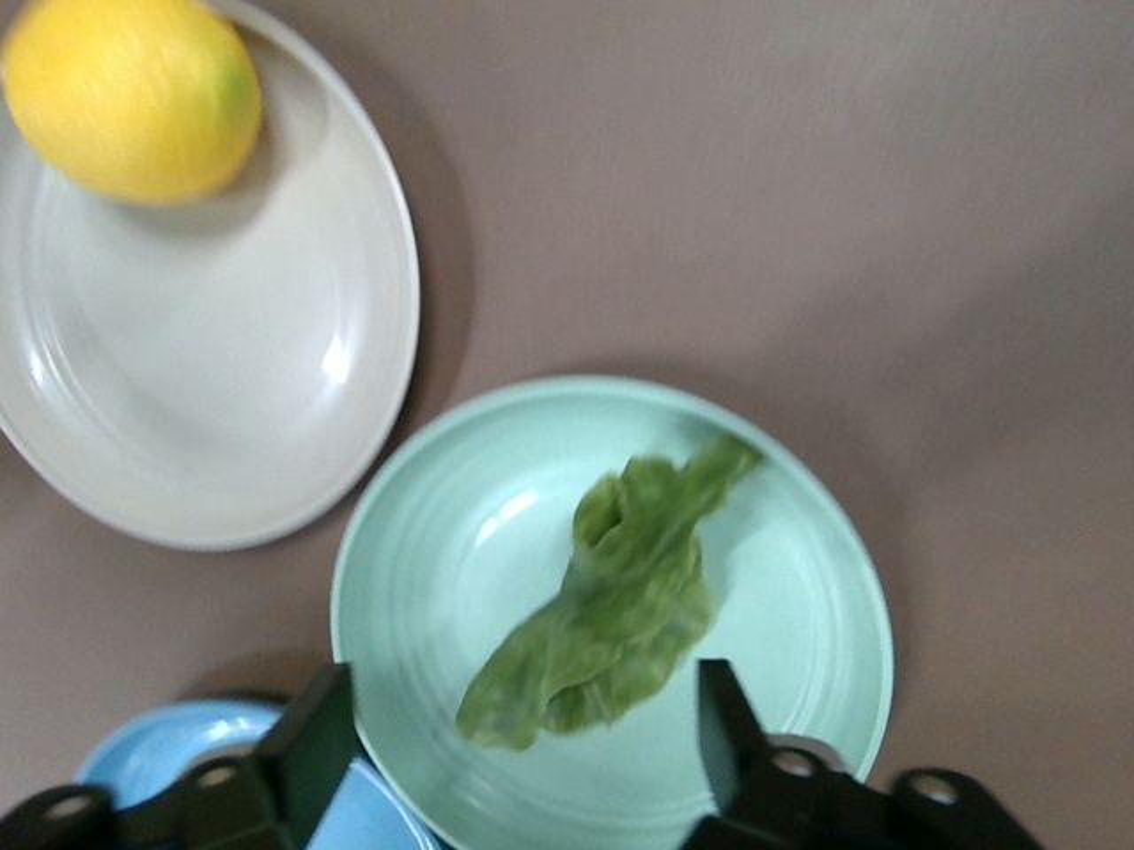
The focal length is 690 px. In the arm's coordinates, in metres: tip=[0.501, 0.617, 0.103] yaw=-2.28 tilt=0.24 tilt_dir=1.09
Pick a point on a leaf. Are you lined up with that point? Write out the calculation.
Leaf: at (612, 604)
Where the gripper would land: (588, 563)
Offset right in the picture: about 0.007 m
Offset up in the picture: about -0.015 m
Picture right, in the arm's axes = (cos(yaw), sin(yaw)) = (cos(-2.28), sin(-2.28)) = (-0.651, -0.759)
Picture up, in the arm's axes = (-sin(yaw), cos(yaw)) = (0.759, -0.651)
Move = offset right * picture right + offset up * picture up = 0.007 * (-0.651, -0.759) + (-0.015) * (0.759, -0.651) = (-0.016, 0.004) m
Goal = tip + move = (0.501, 0.617) + (-0.016, 0.004) = (0.485, 0.621) m
Distance to move = sqrt((-0.016)^2 + 0.004^2) = 0.016 m
Lined up (within 0.02 m)? 0.016 < 0.02, so yes
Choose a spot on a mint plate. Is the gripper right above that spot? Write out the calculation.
Mint plate: at (815, 587)
Where the gripper would land: (588, 563)
Offset right in the picture: about 0.078 m
Offset up in the picture: about -0.013 m
Picture right, in the arm's axes = (cos(yaw), sin(yaw)) = (cos(-2.28), sin(-2.28)) = (-0.651, -0.759)
Picture up, in the arm's axes = (-sin(yaw), cos(yaw)) = (0.759, -0.651)
Move = offset right * picture right + offset up * picture up = 0.078 * (-0.651, -0.759) + (-0.013) * (0.759, -0.651) = (-0.061, -0.051) m
Goal = tip + move = (0.501, 0.617) + (-0.061, -0.051) = (0.440, 0.566) m
Distance to move = sqrt((-0.061)^2 + (-0.051)^2) = 0.080 m
Lined up (within 0.02 m)? 0.080 >= 0.02, so no
